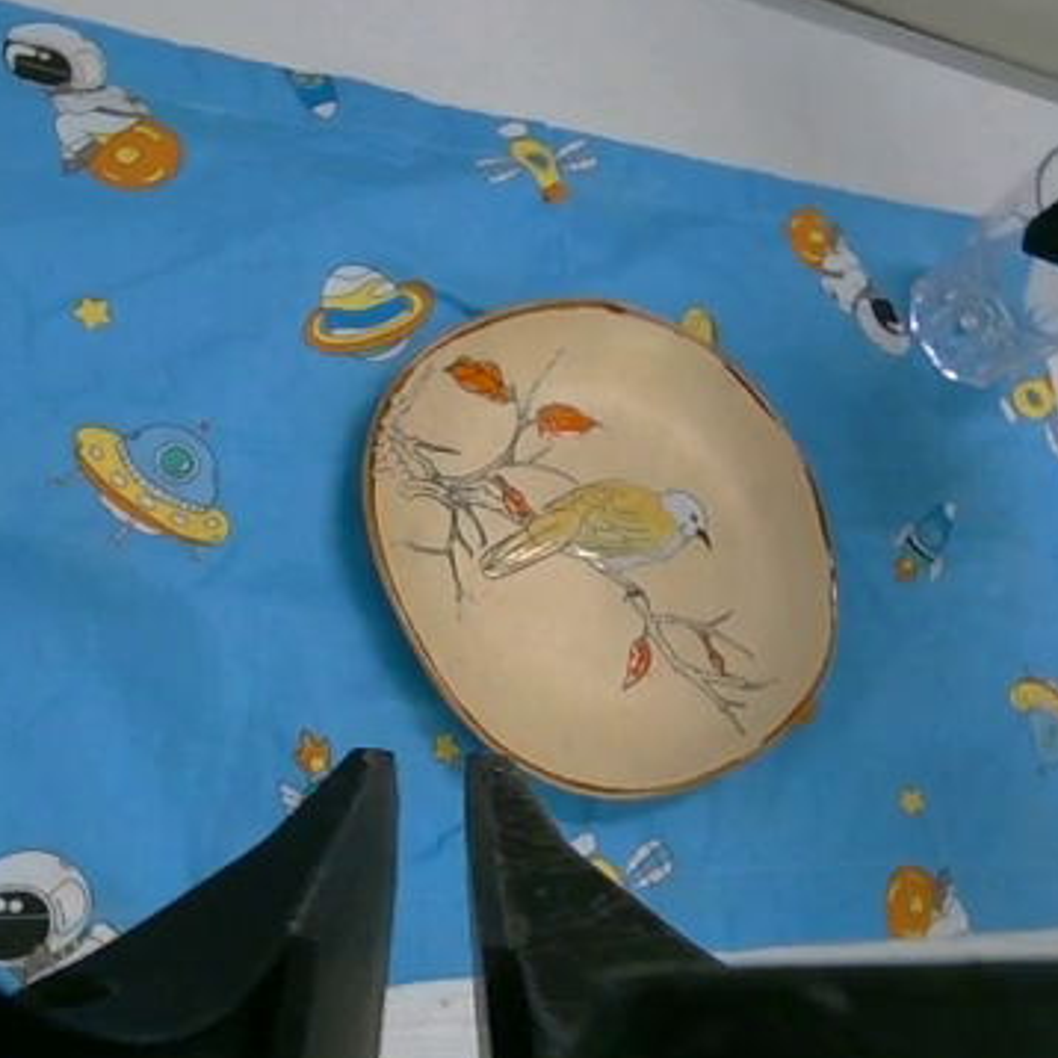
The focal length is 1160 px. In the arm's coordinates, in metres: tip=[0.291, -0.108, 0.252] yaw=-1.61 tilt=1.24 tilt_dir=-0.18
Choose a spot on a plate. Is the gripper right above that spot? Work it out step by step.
Plate: pixel (595, 518)
Going straight down, the gripper lands at: (170, 929)
Error right in the picture ≈ 0.149 m
Error up in the picture ≈ 0.159 m
Picture right, in the arm's axes = (cos(yaw), sin(yaw)) = (cos(-1.61), sin(-1.61)) = (-0.039, -0.999)
Picture up, in the arm's axes = (-sin(yaw), cos(yaw)) = (0.999, -0.039)
Move = error right × picture right + error up × picture up = 0.149 × (-0.039, -0.999) + 0.159 × (0.999, -0.039) = (0.153, -0.155) m
Target = tip + move = (0.291, -0.108) + (0.153, -0.155) = (0.444, -0.263) m
Length of the move = √(0.153² + (-0.155)²) = 0.218 m
Lined up (within 0.02 m)? 0.218 ≥ 0.02, so no
